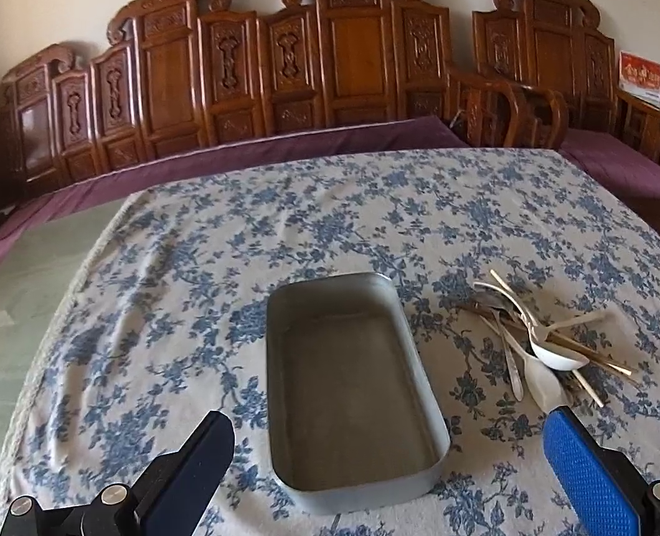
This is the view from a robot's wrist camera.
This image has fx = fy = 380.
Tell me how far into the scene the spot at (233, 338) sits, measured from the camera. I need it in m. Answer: 0.400 meters.
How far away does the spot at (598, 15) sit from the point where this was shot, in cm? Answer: 109.9 centimeters.
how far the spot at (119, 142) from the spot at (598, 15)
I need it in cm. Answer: 208.1 centimeters.
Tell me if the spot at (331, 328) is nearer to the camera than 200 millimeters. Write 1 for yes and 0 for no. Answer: 0
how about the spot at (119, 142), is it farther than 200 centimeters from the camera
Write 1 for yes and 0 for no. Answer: 0
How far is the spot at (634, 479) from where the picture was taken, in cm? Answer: 5.7 centimeters.
